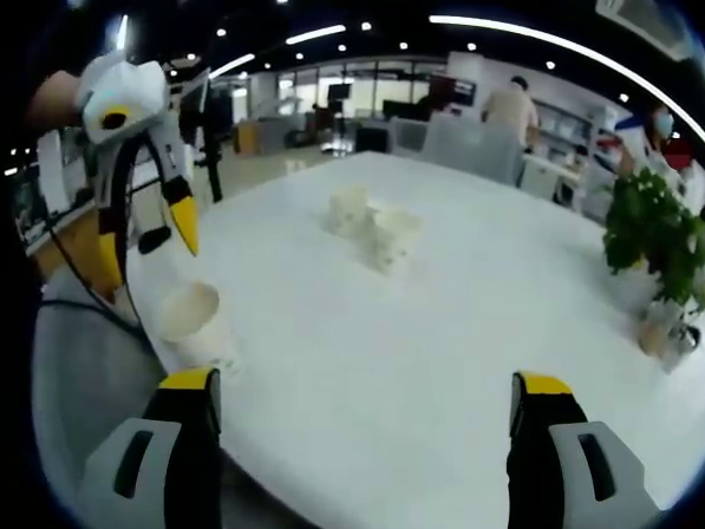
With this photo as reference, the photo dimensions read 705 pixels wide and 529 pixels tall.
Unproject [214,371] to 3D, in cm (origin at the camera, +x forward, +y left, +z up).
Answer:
(9.5, 6.4, -4.9)

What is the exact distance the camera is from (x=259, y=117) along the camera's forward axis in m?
4.472

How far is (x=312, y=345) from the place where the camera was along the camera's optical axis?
281 millimetres

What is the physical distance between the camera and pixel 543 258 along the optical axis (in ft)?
1.472

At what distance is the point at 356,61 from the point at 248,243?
232.57 inches

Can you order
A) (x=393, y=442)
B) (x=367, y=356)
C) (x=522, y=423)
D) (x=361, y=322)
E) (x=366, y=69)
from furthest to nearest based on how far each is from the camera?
(x=366, y=69) → (x=361, y=322) → (x=367, y=356) → (x=393, y=442) → (x=522, y=423)

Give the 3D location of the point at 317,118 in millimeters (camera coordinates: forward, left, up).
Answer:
(4657, 779, 3096)

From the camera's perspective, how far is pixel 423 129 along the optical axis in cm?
180.9

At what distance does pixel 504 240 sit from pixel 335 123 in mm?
5011

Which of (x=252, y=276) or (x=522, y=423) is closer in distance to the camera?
(x=522, y=423)

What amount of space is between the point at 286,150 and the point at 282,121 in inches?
25.74

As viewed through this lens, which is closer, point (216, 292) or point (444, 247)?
point (216, 292)

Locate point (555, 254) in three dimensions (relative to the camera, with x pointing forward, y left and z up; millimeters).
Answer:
(466, -496, 24)

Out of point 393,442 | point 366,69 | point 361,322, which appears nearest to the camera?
point 393,442

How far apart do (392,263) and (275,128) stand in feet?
16.715

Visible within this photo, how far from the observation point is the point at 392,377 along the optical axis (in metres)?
0.247

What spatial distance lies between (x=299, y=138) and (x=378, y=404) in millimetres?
5405

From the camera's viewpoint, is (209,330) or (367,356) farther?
(367,356)

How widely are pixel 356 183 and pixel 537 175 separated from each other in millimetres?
2374

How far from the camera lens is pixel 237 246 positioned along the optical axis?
0.456 metres

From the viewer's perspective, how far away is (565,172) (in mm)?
1801

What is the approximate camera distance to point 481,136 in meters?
0.918

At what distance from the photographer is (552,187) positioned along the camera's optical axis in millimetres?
1924
